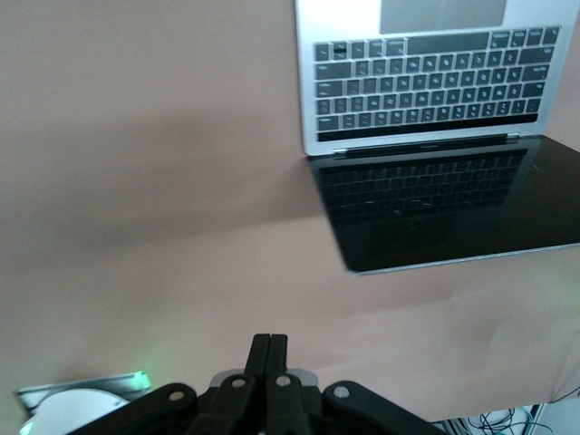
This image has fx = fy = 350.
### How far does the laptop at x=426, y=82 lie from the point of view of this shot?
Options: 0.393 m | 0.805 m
0.393 m

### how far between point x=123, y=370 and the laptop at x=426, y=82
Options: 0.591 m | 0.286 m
0.591 m

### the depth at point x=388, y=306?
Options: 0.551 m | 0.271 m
0.551 m

